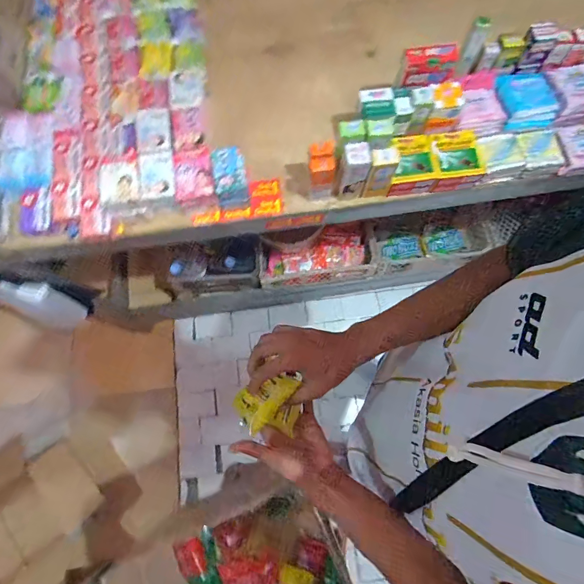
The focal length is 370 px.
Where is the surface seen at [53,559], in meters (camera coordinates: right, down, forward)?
(-0.837, 0.936, 1.292)

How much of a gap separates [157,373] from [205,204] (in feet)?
3.429

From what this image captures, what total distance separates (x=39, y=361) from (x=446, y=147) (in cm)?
172.7

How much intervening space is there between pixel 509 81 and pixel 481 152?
155 mm

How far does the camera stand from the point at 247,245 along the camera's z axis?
4.239ft

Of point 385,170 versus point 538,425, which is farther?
point 385,170

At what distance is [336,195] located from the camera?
71.0cm

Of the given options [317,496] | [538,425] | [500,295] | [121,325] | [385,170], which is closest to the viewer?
[538,425]

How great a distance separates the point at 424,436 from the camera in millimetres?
380

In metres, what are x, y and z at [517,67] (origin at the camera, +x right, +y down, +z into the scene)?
(0.462, -0.460, 0.757)

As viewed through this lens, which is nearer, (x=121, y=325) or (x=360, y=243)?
(x=360, y=243)

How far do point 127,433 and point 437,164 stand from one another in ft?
4.546

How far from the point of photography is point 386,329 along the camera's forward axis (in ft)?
1.603

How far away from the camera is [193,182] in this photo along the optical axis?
0.668 m

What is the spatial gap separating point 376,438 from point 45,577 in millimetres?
1419

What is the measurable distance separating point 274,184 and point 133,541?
1.259 metres

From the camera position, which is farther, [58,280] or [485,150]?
[58,280]

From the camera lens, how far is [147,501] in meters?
1.316

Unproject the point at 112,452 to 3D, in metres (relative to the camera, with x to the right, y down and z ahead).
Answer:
(-0.658, 0.590, 1.353)

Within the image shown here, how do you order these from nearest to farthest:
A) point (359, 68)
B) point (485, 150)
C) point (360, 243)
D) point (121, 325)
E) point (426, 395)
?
point (426, 395), point (485, 150), point (359, 68), point (360, 243), point (121, 325)

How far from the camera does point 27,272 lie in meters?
0.852

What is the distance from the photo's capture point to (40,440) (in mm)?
1284

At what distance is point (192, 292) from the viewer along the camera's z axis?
132.1 cm
